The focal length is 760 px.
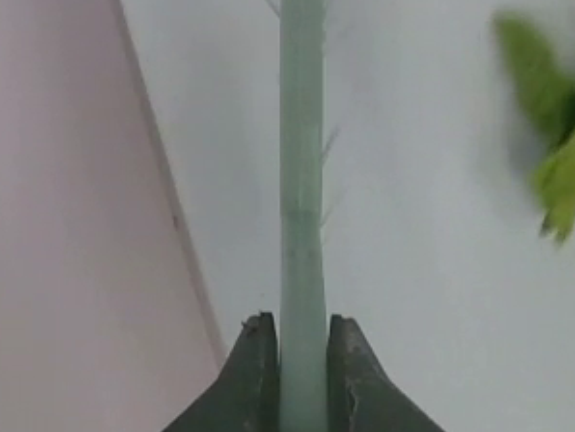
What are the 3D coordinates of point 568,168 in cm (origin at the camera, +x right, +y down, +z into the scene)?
(10.7, -1.8, 28.3)

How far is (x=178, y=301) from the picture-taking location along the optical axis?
0.51 metres

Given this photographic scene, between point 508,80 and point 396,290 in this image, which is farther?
point 396,290

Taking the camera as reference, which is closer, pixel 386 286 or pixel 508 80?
pixel 508 80

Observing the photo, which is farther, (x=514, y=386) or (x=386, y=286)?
(x=386, y=286)

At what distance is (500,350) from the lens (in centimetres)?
35.5

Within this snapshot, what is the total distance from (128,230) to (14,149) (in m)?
0.09

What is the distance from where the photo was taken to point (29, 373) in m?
0.41

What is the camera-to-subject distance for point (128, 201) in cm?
49.1

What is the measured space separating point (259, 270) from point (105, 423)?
131 mm

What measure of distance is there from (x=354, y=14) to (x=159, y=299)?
0.763 ft

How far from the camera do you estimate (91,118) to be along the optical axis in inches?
18.94

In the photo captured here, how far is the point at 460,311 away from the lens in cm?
36.3

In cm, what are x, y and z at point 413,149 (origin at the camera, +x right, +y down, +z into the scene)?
(6.1, -3.2, 36.0)

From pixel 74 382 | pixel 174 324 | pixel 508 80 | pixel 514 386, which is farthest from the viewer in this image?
pixel 174 324

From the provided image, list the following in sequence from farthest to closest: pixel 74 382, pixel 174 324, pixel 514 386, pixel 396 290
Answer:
pixel 174 324, pixel 74 382, pixel 396 290, pixel 514 386

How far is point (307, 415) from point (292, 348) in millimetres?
24

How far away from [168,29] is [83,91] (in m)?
0.08

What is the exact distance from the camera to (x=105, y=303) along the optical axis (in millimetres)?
463

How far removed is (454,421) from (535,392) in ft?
0.15

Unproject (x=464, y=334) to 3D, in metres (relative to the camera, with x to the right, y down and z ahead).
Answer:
(0.086, 0.058, 0.364)

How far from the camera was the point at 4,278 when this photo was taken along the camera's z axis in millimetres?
414

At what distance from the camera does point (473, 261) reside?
1.160 feet
